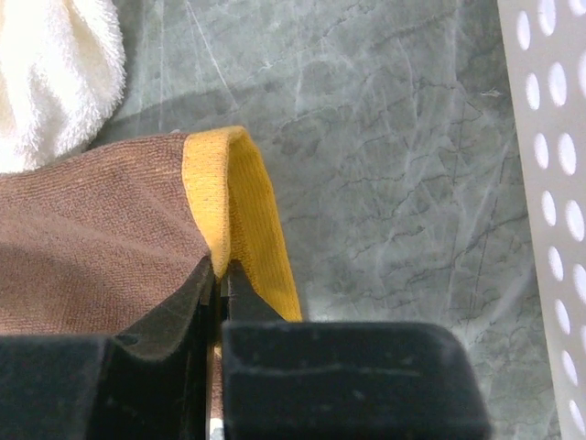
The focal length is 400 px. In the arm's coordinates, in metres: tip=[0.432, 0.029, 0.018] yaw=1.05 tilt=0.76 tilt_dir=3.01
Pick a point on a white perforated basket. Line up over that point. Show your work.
White perforated basket: at (560, 32)
Where the gripper would land: (232, 260)
Gap right in the image ≈ 0.085 m
Gap up in the image ≈ 0.066 m
Image right, in the arm's axes = (cos(yaw), sin(yaw)) = (cos(1.05), sin(1.05)) = (0.498, 0.867)
Image up, in the arm's axes = (-sin(yaw), cos(yaw)) = (-0.867, 0.498)
Move = gap right · image right + gap up · image up = 0.085 · (0.498, 0.867) + 0.066 · (-0.867, 0.498) = (-0.015, 0.107) m
New position = tip + move = (0.432, 0.029) + (-0.015, 0.107) = (0.417, 0.136) m
Distance to move = √((-0.015)² + 0.107²) = 0.108 m
Lined up before moving (within 0.02 m)? 0.108 ≥ 0.02, so no
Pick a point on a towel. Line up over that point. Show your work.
Towel: at (11, 63)
Where the gripper would land: (232, 260)
Gap right in the image ≈ -0.064 m
Gap up in the image ≈ 0.072 m
Image right, in the arm's axes = (cos(yaw), sin(yaw)) = (cos(1.05), sin(1.05)) = (0.498, 0.867)
Image up, in the arm's axes = (-sin(yaw), cos(yaw)) = (-0.867, 0.498)
Move = gap right · image right + gap up · image up = -0.064 · (0.498, 0.867) + 0.072 · (-0.867, 0.498) = (-0.094, -0.020) m
New position = tip + move = (0.432, 0.029) + (-0.094, -0.020) = (0.338, 0.009) m
Distance to move = √((-0.094)² + (-0.020)²) = 0.096 m
Lined up before moving (within 0.02 m)? 0.096 ≥ 0.02, so no
